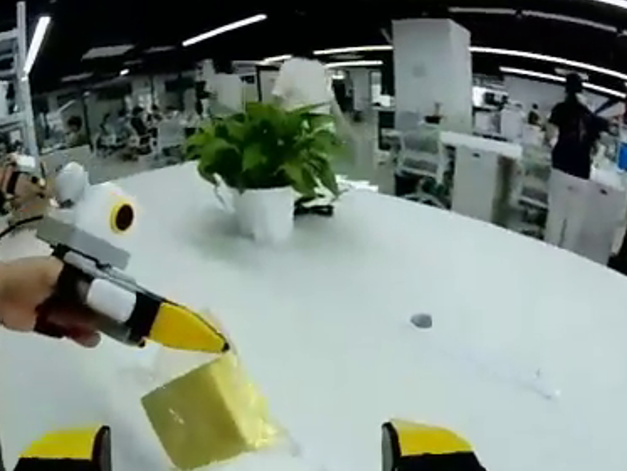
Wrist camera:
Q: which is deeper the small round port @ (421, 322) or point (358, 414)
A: the small round port @ (421, 322)
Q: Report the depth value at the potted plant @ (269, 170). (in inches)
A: 30 inches
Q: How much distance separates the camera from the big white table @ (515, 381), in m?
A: 0.41 metres
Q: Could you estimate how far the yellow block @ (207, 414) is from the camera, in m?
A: 0.21 metres
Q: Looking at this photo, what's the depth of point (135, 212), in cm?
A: 27 centimetres
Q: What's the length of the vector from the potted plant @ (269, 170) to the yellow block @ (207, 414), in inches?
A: 24 inches
